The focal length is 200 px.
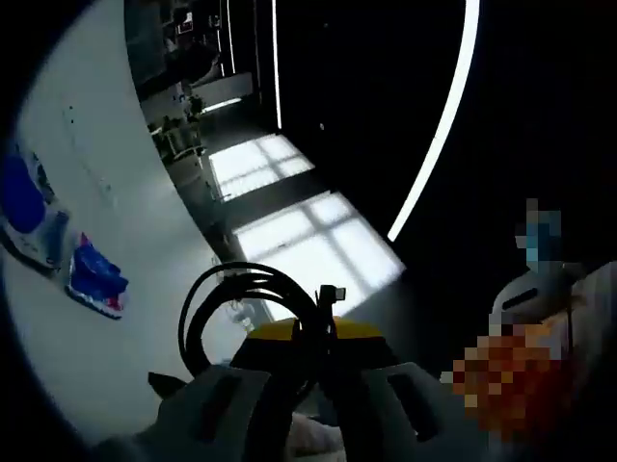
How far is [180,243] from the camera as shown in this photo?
2.396ft

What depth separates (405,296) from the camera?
230.2 cm

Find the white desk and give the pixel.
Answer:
(106, 183)

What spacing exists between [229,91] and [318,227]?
4.341 metres

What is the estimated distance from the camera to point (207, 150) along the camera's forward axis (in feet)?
12.646

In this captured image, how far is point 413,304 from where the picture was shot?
223.7 cm

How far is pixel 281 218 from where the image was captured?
291.3cm

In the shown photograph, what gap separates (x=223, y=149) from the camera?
3895 mm

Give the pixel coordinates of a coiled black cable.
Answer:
(241, 308)

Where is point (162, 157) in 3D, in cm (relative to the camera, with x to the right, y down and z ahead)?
(-231.2, -108.5, 231.5)

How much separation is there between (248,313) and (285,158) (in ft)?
10.415

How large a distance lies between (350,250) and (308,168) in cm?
180.2

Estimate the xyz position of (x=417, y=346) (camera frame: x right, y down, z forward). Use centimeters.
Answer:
(123.1, 140.1, 190.6)

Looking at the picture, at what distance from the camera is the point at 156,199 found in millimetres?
588

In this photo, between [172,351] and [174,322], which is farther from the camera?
[174,322]

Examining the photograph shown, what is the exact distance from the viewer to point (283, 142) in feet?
13.680

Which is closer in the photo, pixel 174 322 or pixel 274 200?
pixel 174 322

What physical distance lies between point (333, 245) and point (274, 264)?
811 millimetres

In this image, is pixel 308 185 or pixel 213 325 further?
pixel 308 185
